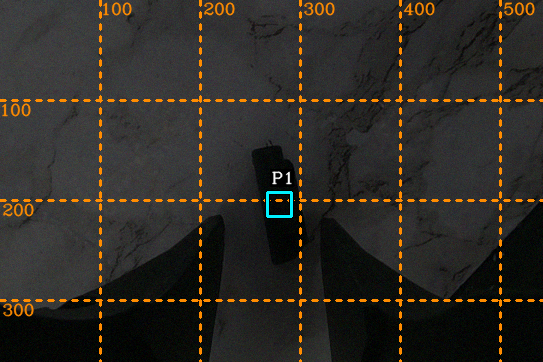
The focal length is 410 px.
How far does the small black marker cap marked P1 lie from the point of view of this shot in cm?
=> 14.7
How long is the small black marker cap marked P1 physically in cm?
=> 4.4
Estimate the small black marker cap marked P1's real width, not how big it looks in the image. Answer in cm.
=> 1.5
